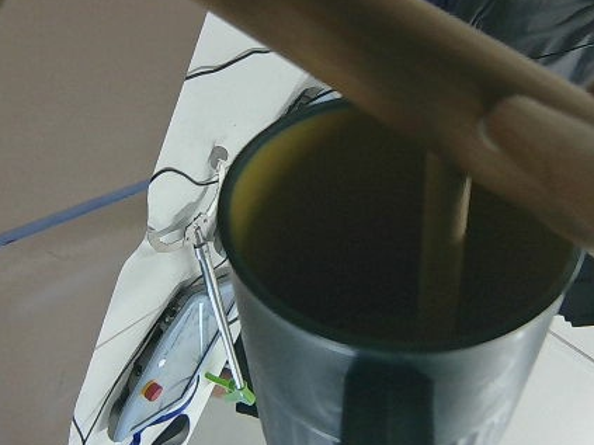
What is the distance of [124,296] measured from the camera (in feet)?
2.83

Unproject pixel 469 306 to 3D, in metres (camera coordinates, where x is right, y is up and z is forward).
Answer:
(0.050, -0.024, 0.189)

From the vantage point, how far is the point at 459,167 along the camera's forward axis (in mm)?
138

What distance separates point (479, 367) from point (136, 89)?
351mm

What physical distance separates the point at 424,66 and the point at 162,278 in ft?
2.77

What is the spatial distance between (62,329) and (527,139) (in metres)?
0.49

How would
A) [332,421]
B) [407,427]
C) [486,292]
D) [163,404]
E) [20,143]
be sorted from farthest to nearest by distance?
[163,404], [20,143], [486,292], [332,421], [407,427]

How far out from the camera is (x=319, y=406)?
0.14m

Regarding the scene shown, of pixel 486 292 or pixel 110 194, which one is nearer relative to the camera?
pixel 486 292

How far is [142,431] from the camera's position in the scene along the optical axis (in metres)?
1.28

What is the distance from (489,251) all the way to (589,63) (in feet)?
3.85

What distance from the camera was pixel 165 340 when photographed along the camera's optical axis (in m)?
1.01

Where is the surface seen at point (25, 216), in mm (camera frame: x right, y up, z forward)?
(-168, 4, 414)

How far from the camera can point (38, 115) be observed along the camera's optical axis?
0.37 m

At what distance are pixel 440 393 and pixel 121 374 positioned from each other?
3.115ft

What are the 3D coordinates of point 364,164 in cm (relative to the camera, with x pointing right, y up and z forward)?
(1.9, 1.6, 18.0)

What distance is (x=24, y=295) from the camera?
46.6 cm

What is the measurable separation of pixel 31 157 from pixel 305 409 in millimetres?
295

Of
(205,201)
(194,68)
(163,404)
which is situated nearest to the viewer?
(194,68)

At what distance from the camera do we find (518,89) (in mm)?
124

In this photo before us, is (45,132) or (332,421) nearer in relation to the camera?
(332,421)

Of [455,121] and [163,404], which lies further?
[163,404]

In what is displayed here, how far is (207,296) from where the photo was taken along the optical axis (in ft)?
3.44
